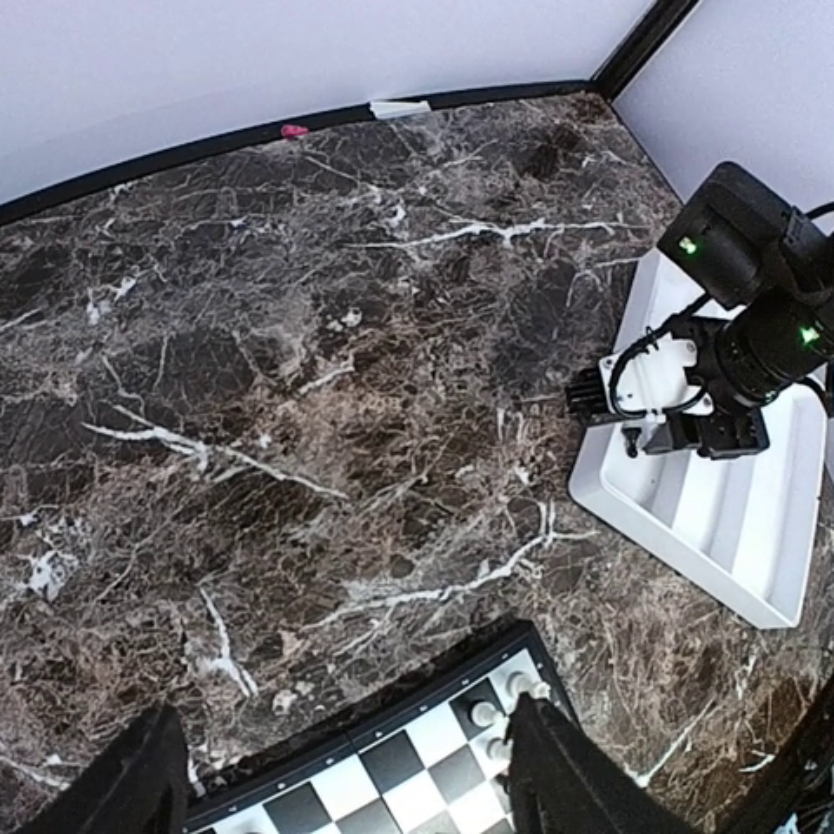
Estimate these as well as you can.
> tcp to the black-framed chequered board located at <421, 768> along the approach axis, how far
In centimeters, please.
14.1cm from the fingertips.
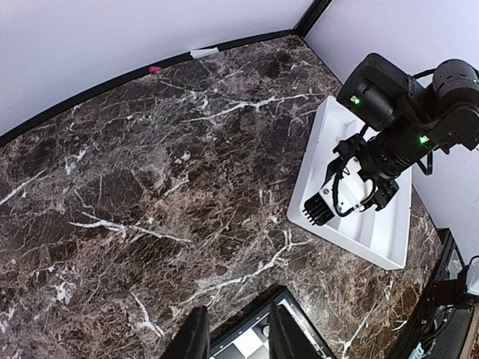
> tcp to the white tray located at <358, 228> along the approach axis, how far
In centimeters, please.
29.9cm from the fingertips.
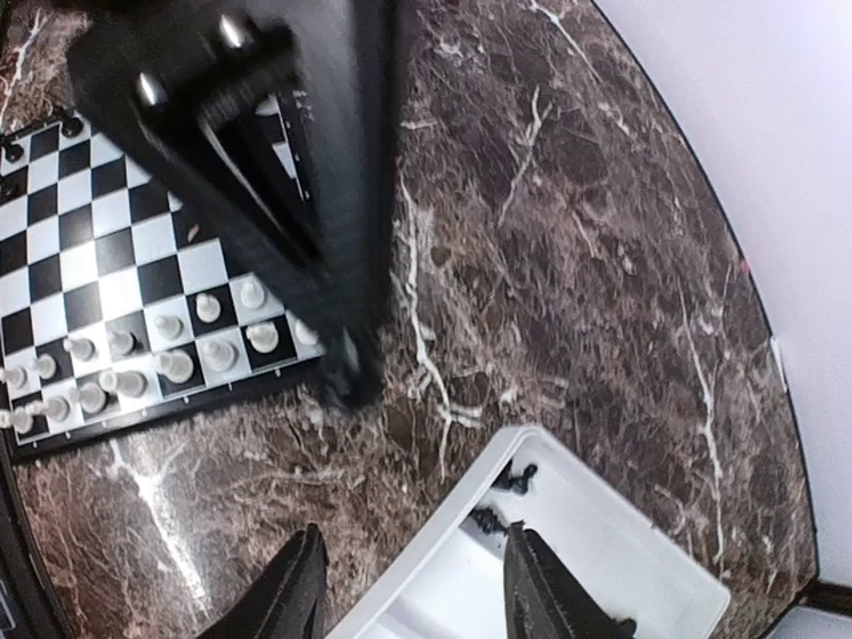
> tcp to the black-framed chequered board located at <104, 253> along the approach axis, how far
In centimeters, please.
20.2cm from the fingertips.
